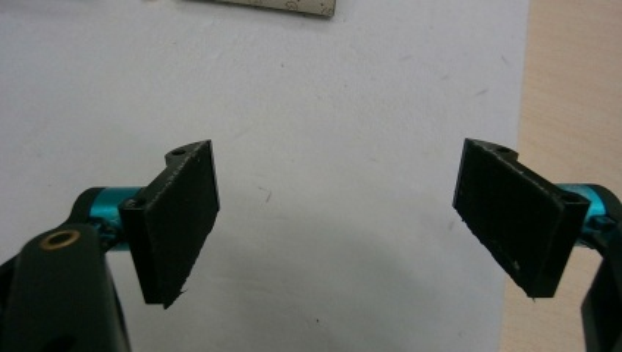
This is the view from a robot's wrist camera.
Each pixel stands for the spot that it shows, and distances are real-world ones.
spatial distance the point at (493,211) to the point at (191,37):
186 mm.
dist the point at (505,277) to the point at (214,277):
111 mm.
measured depth of the point at (253,247):
123 mm.
depth separation the point at (493,211) to the point at (214,277):
32 mm.
further back: the point at (191,37) or the point at (62,211):
The point at (191,37).
distance camera to the point at (311,320):
110 mm.
distance from camera to the point at (505,277):
124 mm.
